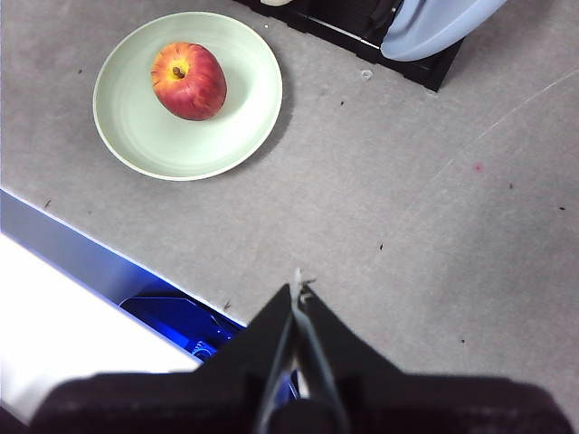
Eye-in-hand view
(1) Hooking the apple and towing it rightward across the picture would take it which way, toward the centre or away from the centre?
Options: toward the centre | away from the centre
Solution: toward the centre
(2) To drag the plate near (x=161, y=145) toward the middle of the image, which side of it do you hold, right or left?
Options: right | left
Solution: right
